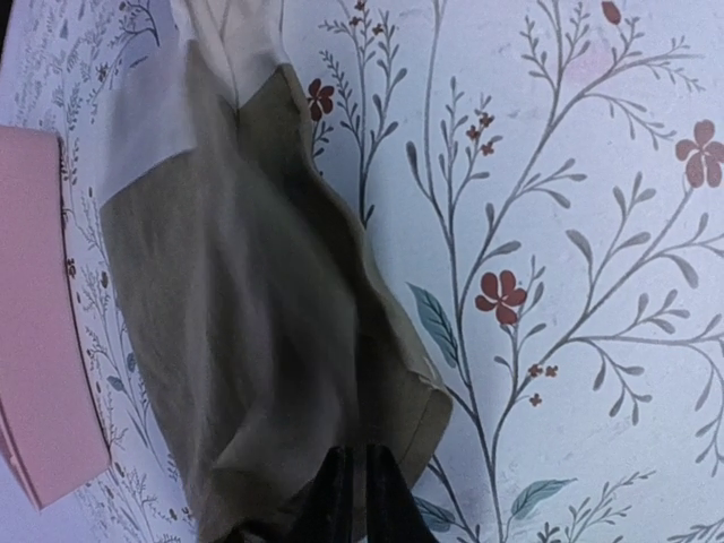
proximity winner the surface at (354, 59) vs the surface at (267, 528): surface at (354, 59)
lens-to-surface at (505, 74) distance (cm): 9.6
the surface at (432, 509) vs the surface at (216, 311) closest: surface at (432, 509)
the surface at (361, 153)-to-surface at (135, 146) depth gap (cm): 5.7
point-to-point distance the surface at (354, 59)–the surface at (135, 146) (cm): 13.4
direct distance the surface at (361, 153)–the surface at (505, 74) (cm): 5.1
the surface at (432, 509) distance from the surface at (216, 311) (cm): 11.7
